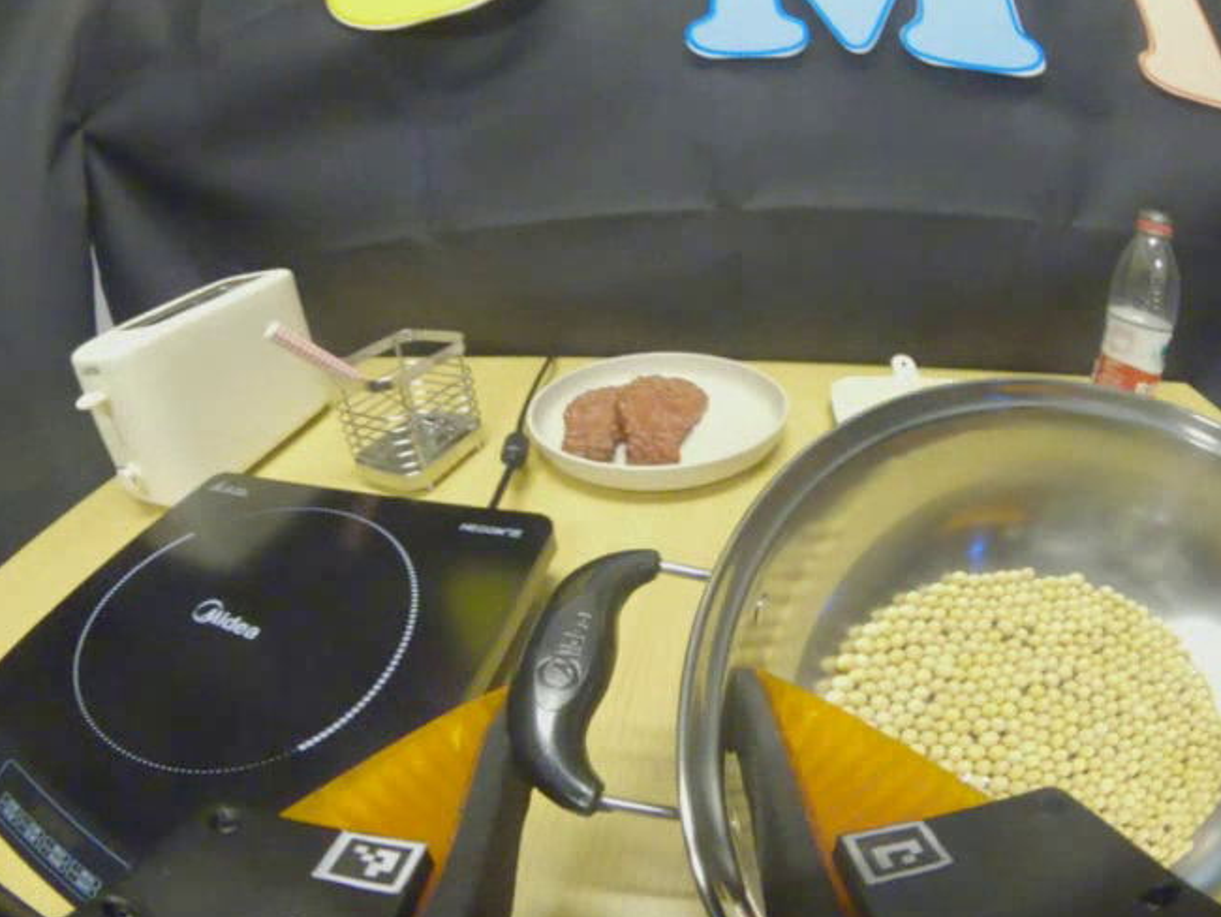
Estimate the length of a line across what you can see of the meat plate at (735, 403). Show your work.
Real span ≈ 21.5 cm
Edge pixels: (526, 421), (784, 421)
Apparent span = 784 - 526 = 258 px
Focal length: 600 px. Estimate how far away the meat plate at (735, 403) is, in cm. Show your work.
Depth = focal length · real span / apparent span = 600 · 21.5 / 258 = 50.0 cm
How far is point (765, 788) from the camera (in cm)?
8.3
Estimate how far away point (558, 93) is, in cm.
51.5
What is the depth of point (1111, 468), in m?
0.201
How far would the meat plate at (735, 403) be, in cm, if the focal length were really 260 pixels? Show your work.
Depth = focal length · real span / apparent span = 260 · 21.5 / 258 = 21.7 cm
